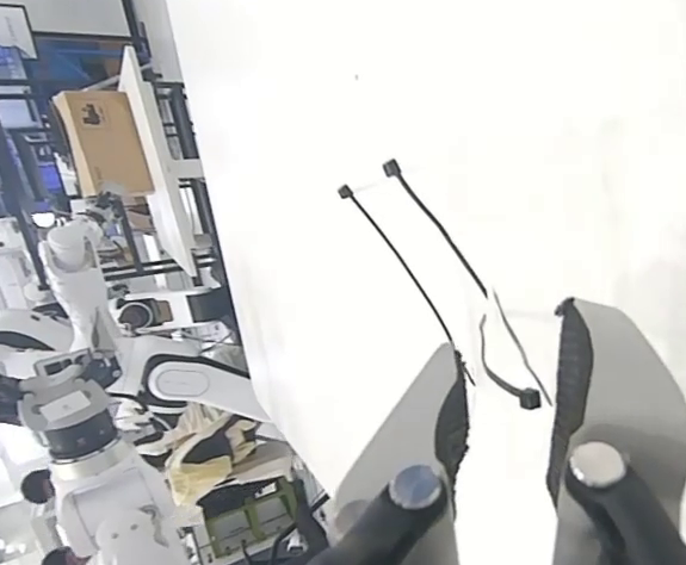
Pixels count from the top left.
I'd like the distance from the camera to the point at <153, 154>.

About 200.3 cm.

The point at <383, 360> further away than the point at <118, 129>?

no

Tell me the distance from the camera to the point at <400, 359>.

Somewhere near 32.6 cm.

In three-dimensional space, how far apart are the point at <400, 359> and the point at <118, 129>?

Around 198.0 cm.

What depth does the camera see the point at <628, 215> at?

12.9 cm from the camera.

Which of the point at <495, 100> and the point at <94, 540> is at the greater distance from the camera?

The farther one is the point at <94, 540>.

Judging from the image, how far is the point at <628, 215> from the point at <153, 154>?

approx 199.7 cm

